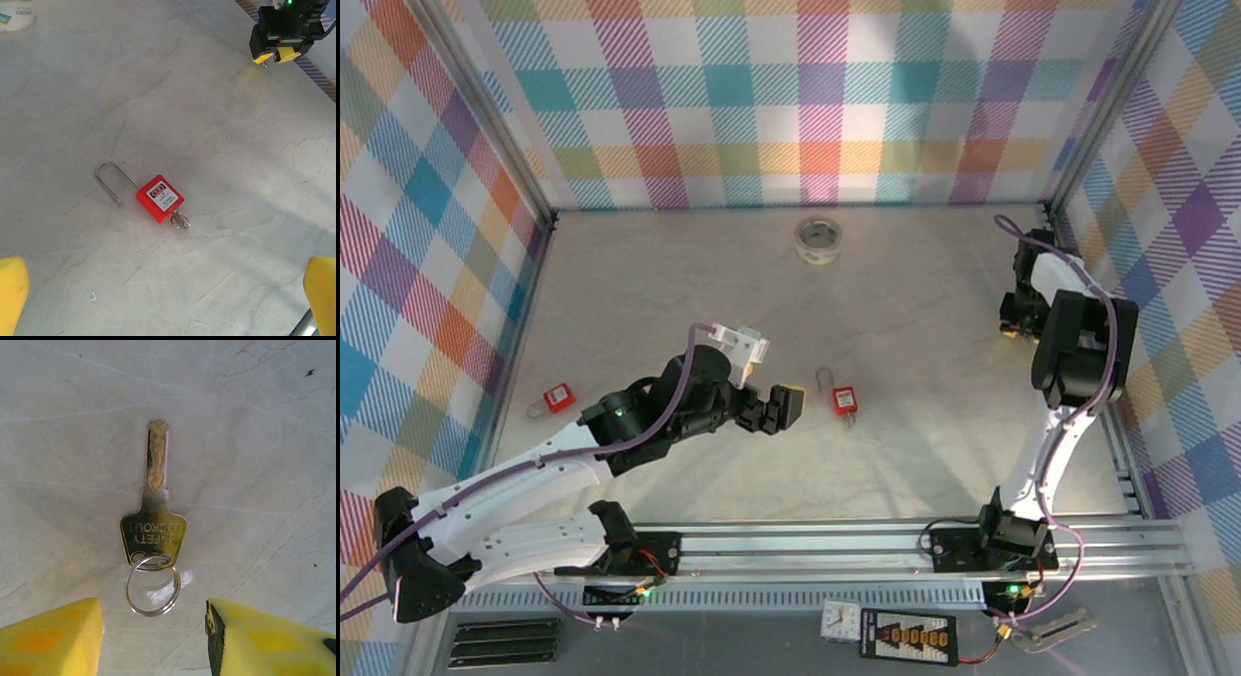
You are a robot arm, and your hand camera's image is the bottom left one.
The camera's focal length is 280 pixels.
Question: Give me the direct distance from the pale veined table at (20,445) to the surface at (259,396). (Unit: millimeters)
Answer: Around 81 mm.

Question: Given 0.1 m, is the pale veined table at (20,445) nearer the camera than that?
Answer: Yes.

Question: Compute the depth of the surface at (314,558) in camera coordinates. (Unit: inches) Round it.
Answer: Around 5 in.

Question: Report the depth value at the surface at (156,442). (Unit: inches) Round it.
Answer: Around 4 in.

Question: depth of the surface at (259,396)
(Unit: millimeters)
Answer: Around 98 mm.

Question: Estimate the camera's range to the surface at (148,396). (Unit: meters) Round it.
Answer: Around 0.09 m.

